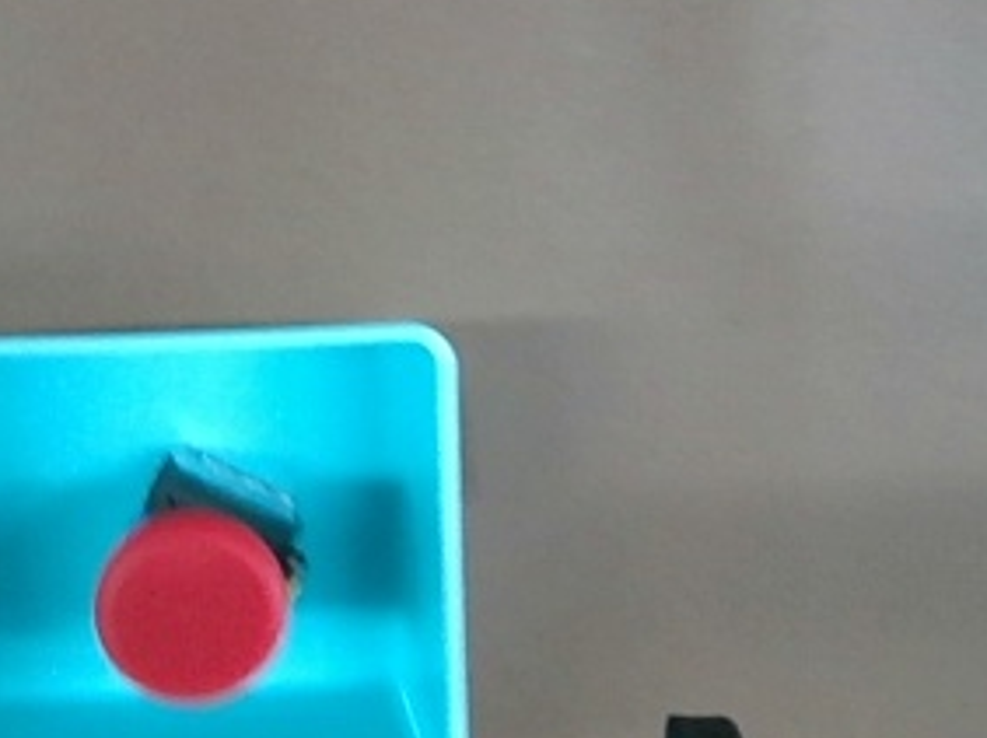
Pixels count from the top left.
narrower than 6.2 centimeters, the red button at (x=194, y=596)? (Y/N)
Y.
